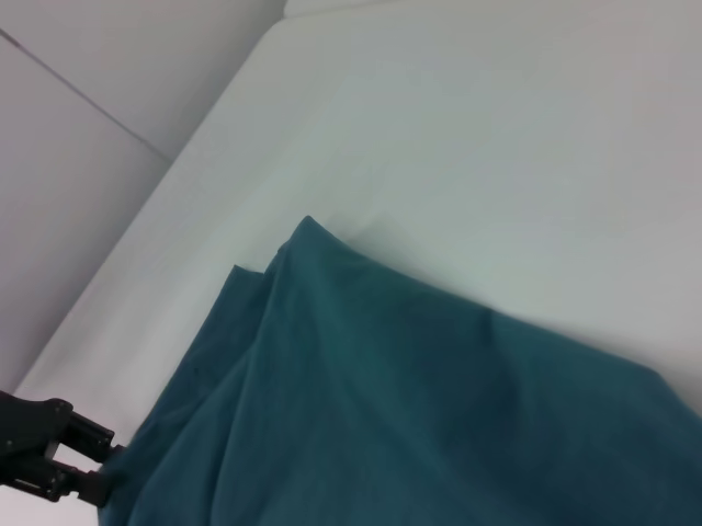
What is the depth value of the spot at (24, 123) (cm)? 69.2 centimeters.
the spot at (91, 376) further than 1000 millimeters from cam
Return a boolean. False
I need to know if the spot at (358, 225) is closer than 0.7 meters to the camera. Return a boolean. True
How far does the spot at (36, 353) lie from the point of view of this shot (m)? 0.737 meters.
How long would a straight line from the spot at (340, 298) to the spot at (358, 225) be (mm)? 74 millimeters.
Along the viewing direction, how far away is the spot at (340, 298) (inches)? 15.6 inches.
